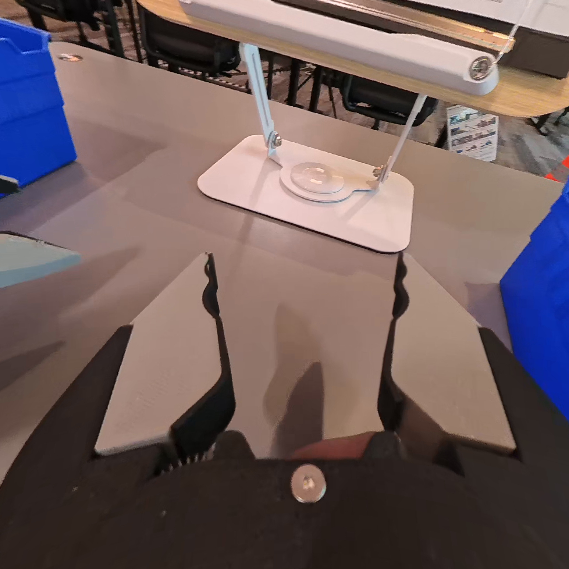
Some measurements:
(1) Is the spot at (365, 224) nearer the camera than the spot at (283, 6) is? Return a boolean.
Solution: False
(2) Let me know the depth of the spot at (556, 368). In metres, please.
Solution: 0.163
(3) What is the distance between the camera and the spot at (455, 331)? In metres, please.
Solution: 0.083
